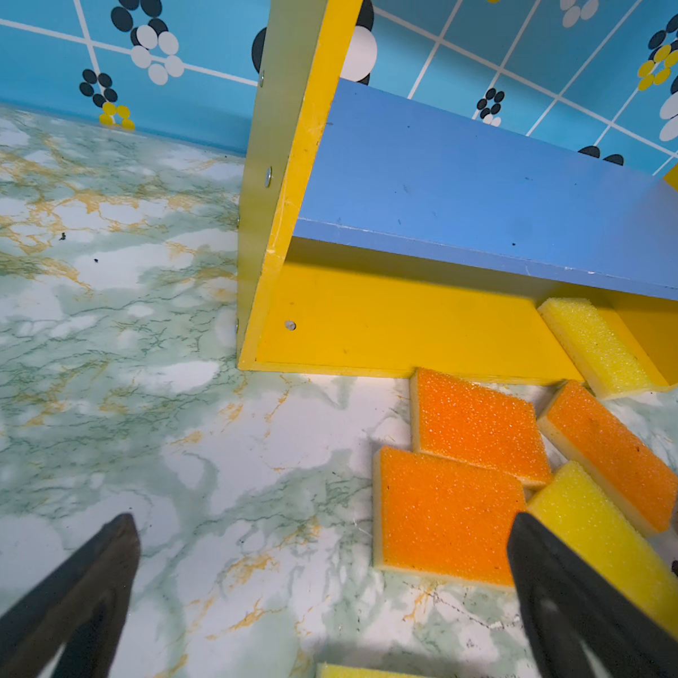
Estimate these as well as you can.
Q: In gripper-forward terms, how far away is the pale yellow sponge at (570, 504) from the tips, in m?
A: 0.141 m
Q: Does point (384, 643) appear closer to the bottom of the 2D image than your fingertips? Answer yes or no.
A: Yes
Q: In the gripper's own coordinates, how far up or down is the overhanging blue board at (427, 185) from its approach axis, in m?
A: Up 0.045 m
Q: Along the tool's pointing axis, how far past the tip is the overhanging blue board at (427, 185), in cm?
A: 21.9 cm
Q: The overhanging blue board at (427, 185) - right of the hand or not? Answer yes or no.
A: Yes
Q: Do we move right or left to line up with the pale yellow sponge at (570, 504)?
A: Right
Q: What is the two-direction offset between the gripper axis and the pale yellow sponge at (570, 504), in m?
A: Right 0.199 m and down 0.168 m
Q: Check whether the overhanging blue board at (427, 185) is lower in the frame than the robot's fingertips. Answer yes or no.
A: No
